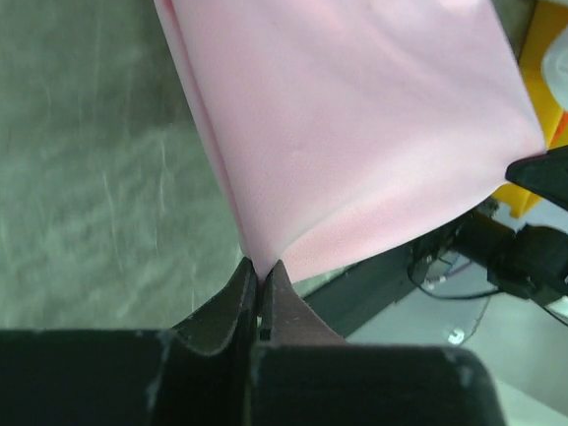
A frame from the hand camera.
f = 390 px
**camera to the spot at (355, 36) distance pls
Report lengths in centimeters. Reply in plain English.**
The spot at (355, 36) sits 21.1 cm from the camera.

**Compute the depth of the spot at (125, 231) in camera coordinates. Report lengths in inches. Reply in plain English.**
The depth of the spot at (125, 231) is 8.6 in.

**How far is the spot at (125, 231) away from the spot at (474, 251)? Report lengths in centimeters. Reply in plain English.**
From the spot at (125, 231) to the spot at (474, 251) it is 43.6 cm.

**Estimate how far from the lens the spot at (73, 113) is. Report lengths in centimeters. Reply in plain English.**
Along the camera's viewing axis, the spot at (73, 113) is 17.4 cm out.

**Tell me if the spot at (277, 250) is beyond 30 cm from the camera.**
No.

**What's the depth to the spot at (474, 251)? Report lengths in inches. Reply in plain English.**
In this image, the depth of the spot at (474, 251) is roughly 19.4 in.

